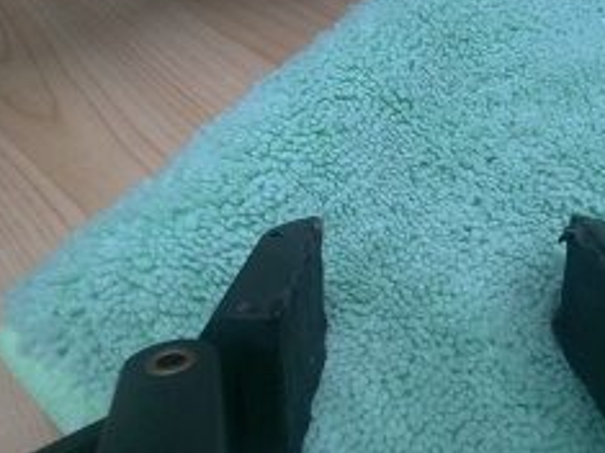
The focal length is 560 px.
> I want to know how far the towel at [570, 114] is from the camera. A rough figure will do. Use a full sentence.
The towel at [570, 114] lies at roughly 0.12 m from the camera.
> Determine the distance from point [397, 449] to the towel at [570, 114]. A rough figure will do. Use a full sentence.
Between point [397, 449] and the towel at [570, 114], the distance is 0.08 m.
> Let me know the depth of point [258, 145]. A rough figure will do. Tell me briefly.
The camera's distance to point [258, 145] comes out to 0.14 m.
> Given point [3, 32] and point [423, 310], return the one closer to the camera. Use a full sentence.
Looking at point [3, 32] and point [423, 310], the camera sits closer to point [423, 310].
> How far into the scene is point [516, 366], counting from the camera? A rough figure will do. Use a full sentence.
From the viewpoint of this photo, point [516, 366] is 0.09 m away.
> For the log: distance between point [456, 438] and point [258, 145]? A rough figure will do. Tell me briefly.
The 3D distance between point [456, 438] and point [258, 145] comes to 0.09 m.
